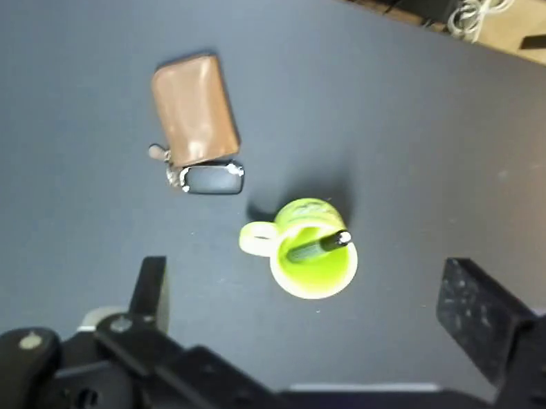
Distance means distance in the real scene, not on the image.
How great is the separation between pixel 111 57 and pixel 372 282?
41.4 centimetres

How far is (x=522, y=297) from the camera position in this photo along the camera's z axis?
659 millimetres

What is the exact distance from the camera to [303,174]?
60.8 cm

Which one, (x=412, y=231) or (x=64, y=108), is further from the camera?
(x=412, y=231)

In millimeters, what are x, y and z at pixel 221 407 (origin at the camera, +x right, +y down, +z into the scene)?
(-8, 33, 81)

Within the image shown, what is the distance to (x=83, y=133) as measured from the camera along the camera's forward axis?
0.590 meters

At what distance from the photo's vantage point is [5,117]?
0.583 m

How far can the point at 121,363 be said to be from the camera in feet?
0.329

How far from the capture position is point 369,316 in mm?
667

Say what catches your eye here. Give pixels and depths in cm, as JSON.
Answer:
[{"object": "black key fob", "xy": [213, 179], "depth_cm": 59.7}, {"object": "marker", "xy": [320, 246], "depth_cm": 53.4}, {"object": "brown wallet", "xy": [196, 106], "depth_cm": 55.9}]

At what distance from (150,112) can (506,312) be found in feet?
1.676

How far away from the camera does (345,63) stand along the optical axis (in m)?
0.571

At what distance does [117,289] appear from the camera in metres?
0.655

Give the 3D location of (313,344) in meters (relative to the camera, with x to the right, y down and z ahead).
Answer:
(0.053, 0.186, 0.680)

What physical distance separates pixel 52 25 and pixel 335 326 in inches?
19.78

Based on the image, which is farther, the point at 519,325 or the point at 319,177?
the point at 319,177

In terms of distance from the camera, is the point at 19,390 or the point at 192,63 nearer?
the point at 19,390

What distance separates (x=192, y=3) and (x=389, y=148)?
0.273m
